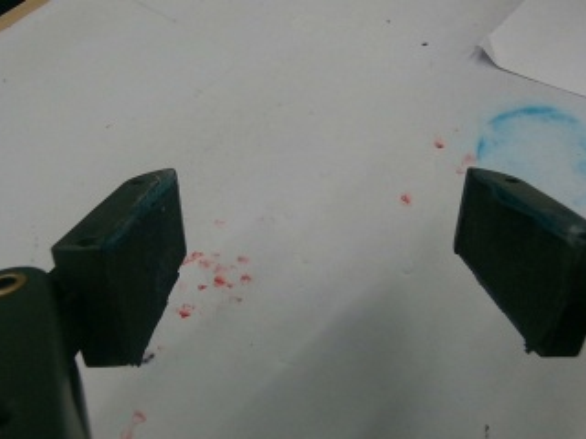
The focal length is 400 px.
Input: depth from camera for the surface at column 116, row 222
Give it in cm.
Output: Approximately 8.2 cm.
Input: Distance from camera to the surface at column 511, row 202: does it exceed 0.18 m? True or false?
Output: False
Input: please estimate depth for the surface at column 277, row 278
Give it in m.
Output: Approximately 0.144 m.
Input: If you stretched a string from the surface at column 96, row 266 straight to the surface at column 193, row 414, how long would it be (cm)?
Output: Around 7.4 cm.
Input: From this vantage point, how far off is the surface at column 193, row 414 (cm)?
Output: Somewhere near 12.5 cm.
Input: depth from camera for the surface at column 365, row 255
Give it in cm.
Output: 14.1 cm or so.
